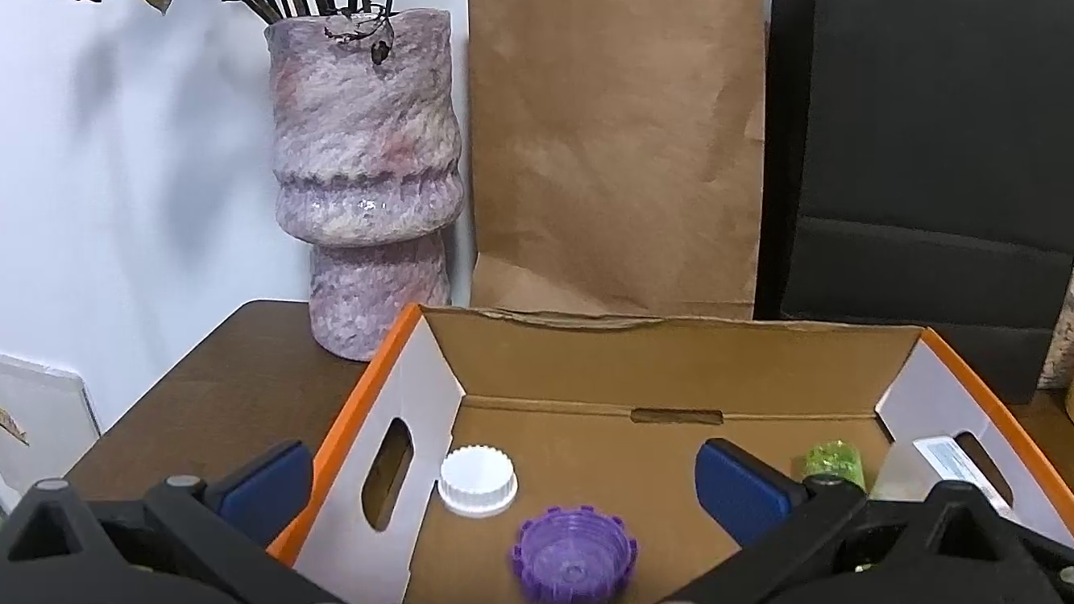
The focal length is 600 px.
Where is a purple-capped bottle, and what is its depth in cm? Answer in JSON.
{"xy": [574, 556], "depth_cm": 23.5}
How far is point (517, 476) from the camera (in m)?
0.313
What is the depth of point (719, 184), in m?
0.372
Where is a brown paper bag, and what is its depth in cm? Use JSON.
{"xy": [615, 146], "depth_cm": 37.9}
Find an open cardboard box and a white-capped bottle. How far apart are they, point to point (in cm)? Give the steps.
Open cardboard box: pixel (671, 379), depth ~ 35.1 cm
White-capped bottle: pixel (478, 481), depth ~ 28.8 cm
Difference in the image plane ~ 12.1 cm
Depth difference = 35.1 - 28.8 = 6.3 cm
Straight-line distance = sqrt(difference in the image plane**2 + depth difference**2) = sqrt(12.1**2 + 6.3**2) = 13.6 cm
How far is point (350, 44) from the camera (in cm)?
32.0
